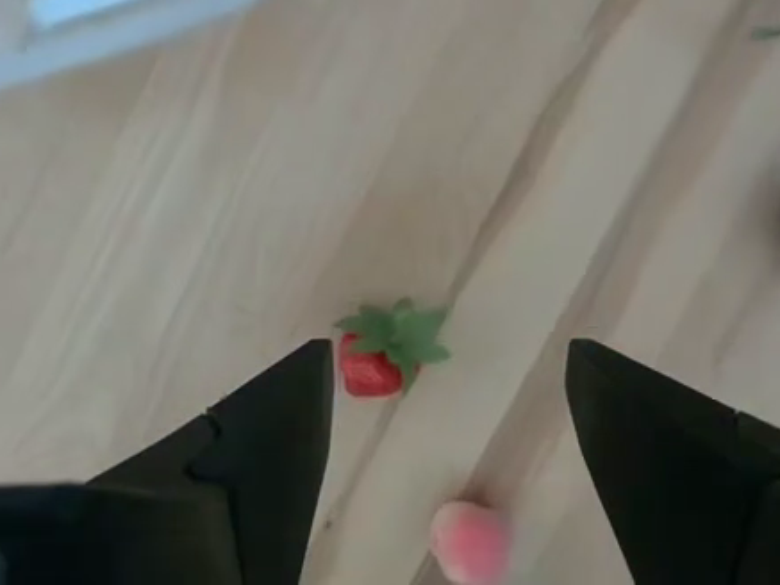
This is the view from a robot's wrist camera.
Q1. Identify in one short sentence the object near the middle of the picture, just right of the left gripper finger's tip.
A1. It is a red strawberry with green leaves, possibly a toy.

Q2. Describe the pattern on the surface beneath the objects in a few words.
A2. Diagonal wood-grain streaks

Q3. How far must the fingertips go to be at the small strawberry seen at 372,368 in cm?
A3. approximately 11.1 centimeters

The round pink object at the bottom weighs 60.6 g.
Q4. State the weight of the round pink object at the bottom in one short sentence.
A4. The round pink object weighs 60.6 g.

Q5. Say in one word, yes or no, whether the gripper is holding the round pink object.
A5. No

